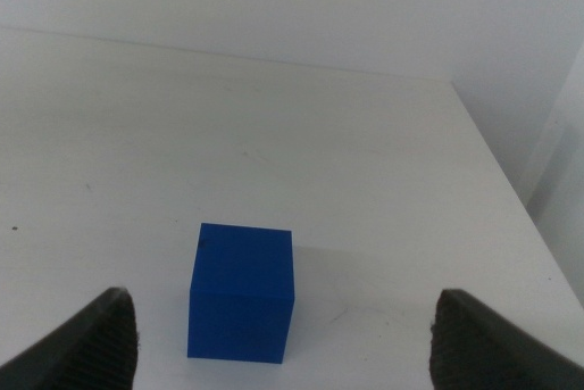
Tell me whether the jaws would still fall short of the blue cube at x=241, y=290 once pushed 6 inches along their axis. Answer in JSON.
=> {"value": false}
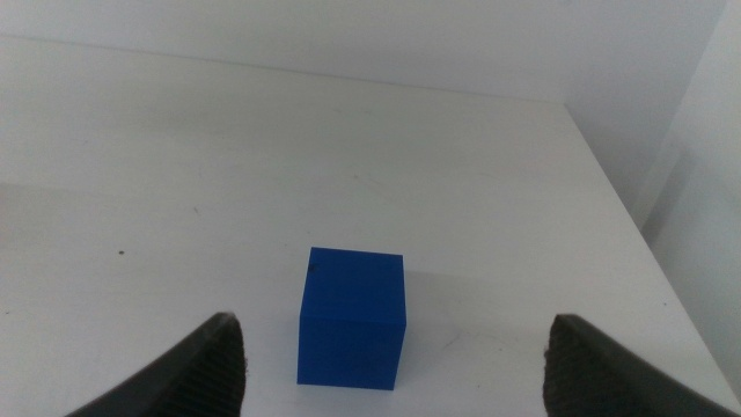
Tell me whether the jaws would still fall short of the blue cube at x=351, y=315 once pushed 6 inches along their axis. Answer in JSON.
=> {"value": false}
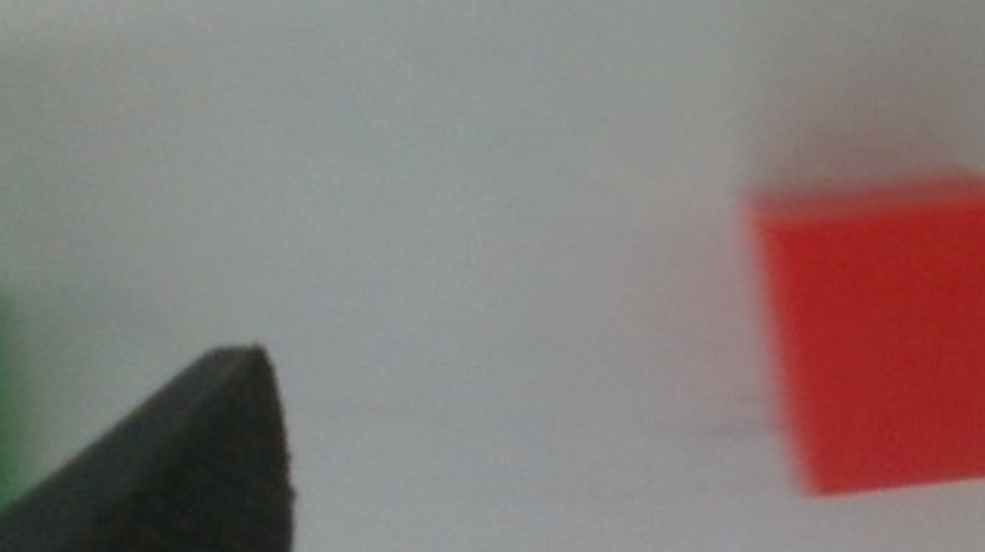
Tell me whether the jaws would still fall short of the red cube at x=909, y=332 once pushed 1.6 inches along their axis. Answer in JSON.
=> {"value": true}
